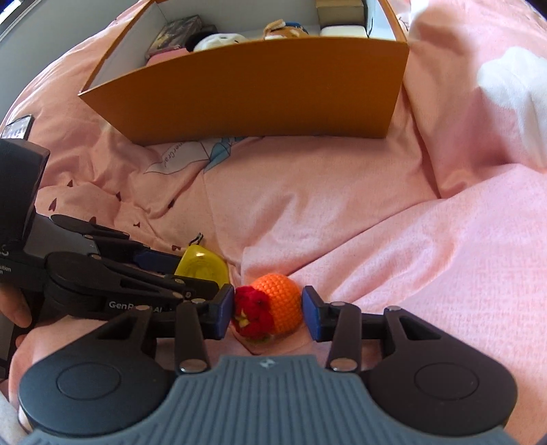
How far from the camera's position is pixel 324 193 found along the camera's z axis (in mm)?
193

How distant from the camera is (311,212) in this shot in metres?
0.191

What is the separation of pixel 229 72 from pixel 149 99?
8.4 centimetres

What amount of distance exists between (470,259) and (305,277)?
0.358 feet

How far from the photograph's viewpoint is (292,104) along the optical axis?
0.193 m

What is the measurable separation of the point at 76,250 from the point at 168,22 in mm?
358

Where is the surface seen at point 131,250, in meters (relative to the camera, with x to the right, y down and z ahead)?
(-0.118, 0.017, 0.198)

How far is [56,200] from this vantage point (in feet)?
0.623

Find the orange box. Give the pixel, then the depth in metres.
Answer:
(273, 89), 0.178 metres

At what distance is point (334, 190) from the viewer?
0.624 feet

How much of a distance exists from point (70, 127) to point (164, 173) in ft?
0.471

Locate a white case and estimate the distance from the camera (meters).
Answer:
(344, 31), 0.227 meters

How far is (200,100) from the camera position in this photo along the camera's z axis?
195mm

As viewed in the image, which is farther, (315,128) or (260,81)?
(315,128)

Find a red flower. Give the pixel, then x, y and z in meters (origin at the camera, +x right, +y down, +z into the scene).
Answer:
(253,310), at (-0.008, 0.041, 0.127)

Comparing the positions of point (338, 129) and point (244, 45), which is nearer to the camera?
point (244, 45)

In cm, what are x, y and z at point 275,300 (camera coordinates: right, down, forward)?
(0.3, 3.7, 13.2)

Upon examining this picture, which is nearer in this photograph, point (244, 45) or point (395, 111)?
point (244, 45)

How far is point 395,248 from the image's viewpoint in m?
0.152

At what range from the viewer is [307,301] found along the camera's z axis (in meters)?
0.117

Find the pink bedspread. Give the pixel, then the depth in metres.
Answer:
(342, 204), 0.183 metres

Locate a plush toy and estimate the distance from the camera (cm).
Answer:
(218, 40), 20.0 cm
